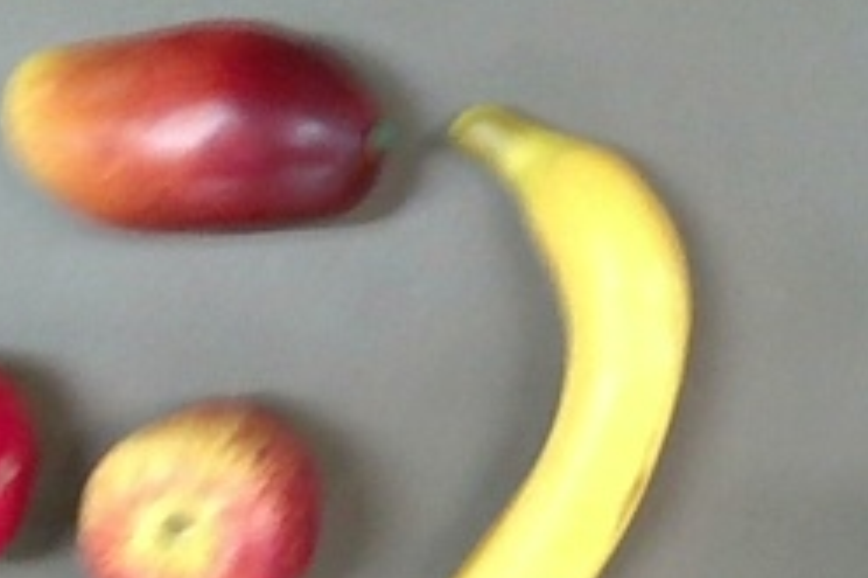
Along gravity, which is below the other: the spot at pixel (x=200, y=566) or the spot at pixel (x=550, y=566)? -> the spot at pixel (x=550, y=566)
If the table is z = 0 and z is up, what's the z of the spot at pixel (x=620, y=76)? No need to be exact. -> approx. 0 cm
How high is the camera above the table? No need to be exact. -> approx. 44 cm
